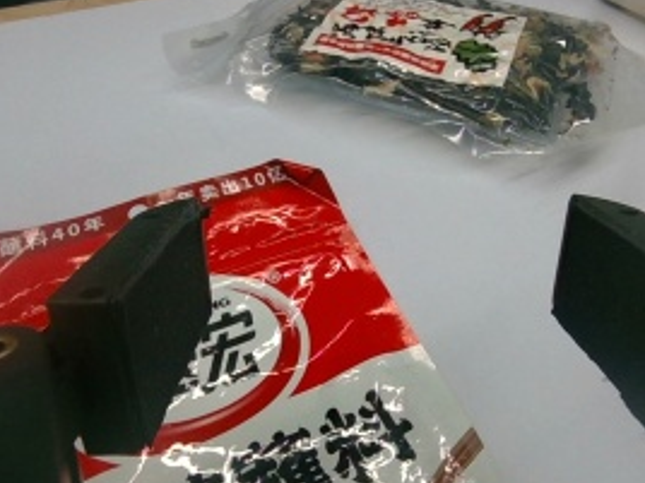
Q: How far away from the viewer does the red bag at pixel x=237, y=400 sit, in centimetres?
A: 17.2
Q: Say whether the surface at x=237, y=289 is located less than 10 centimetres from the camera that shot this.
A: No
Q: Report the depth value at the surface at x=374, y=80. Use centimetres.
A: 28.8
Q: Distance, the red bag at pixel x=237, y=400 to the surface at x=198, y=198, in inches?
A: 3.5
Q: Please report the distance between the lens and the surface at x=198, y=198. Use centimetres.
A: 21.9
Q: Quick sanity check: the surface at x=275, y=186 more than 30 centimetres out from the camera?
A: No
